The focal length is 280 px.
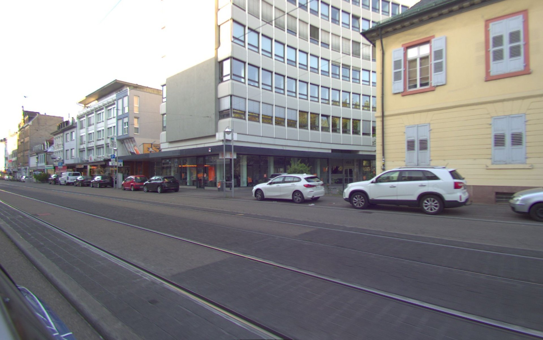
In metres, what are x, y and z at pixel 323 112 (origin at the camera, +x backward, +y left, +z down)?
(-32.60, -6.55, -6.31)

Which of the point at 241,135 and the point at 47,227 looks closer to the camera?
the point at 47,227

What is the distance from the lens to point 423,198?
10485 mm

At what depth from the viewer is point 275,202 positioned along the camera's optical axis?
49.8ft

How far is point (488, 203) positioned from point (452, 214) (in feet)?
12.5

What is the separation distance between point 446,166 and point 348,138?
2424 centimetres

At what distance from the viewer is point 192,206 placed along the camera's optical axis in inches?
534

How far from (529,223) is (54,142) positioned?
89850mm

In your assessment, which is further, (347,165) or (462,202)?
(347,165)

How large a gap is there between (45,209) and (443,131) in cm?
1820

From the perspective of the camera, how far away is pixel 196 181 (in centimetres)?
3308

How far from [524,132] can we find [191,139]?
24.5 metres

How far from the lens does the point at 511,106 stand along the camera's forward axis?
11.9m

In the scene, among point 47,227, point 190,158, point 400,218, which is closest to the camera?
point 47,227

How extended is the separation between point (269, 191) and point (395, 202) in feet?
21.9

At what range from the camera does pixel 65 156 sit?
5773 cm

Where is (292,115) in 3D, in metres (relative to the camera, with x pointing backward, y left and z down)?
(-29.88, -2.71, -5.49)

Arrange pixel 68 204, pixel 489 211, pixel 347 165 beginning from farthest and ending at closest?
pixel 347 165, pixel 68 204, pixel 489 211

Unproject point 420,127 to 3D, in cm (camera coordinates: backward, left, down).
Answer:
(-1412, -768, -203)

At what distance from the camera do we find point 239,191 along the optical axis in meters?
22.9

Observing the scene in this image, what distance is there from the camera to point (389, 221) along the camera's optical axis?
9006 millimetres

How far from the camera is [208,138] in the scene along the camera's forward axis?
26223mm

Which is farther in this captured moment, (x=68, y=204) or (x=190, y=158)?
(x=190, y=158)
